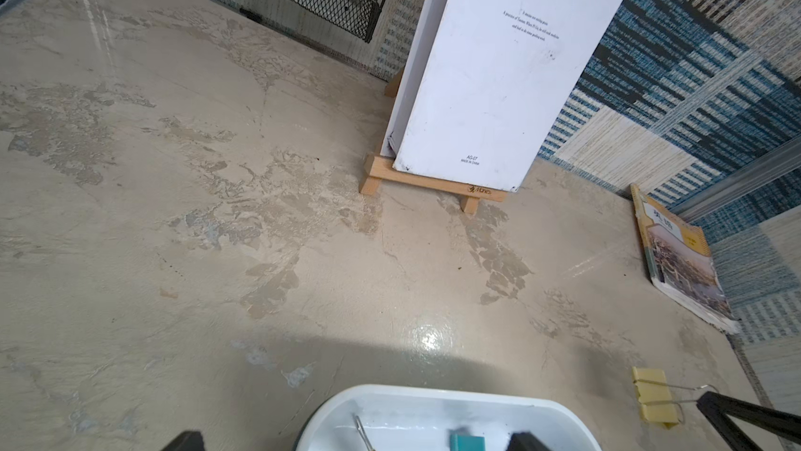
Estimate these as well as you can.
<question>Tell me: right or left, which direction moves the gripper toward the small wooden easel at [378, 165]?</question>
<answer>right</answer>
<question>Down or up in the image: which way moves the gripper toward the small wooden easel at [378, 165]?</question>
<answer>up</answer>
